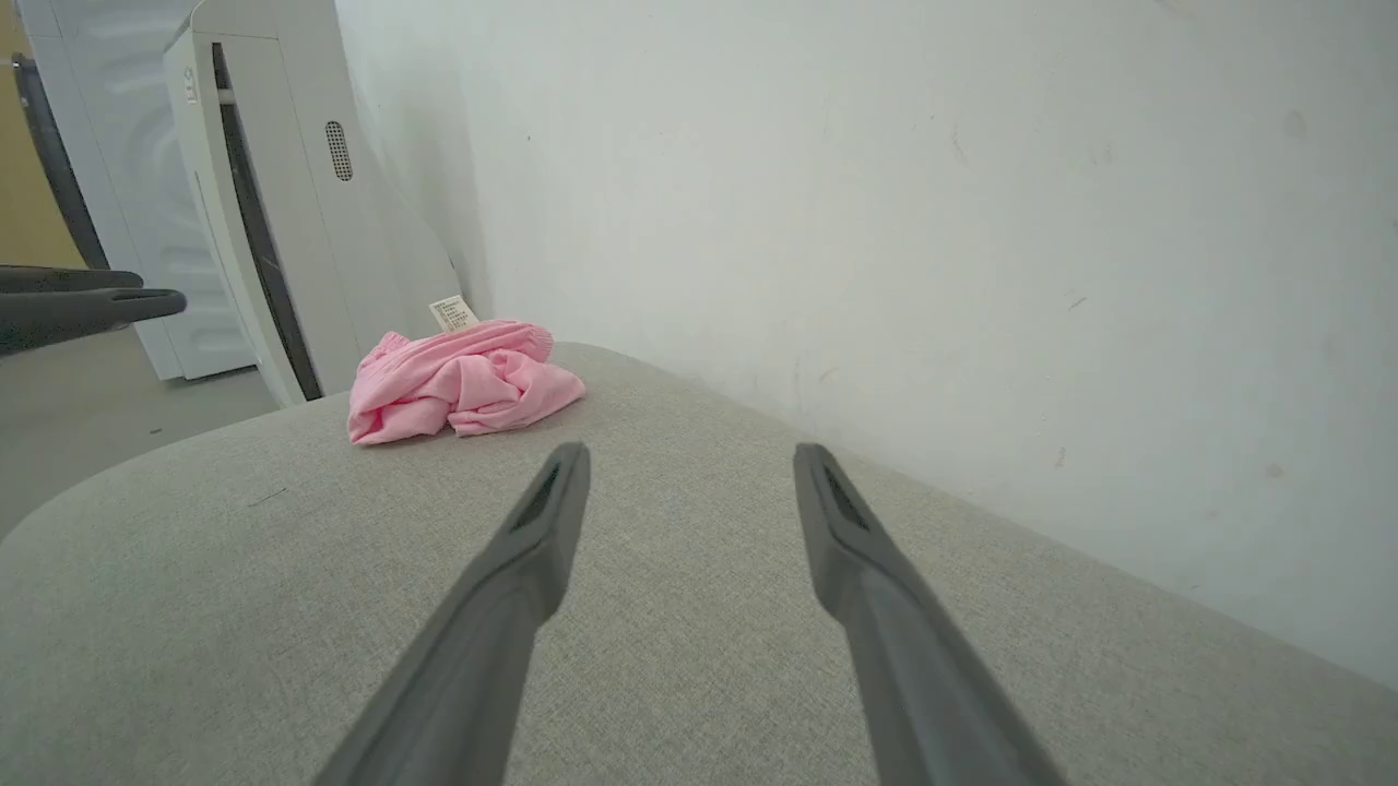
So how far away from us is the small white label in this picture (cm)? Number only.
40.1
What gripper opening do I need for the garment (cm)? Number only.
7.7
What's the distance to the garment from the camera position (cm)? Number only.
39.0
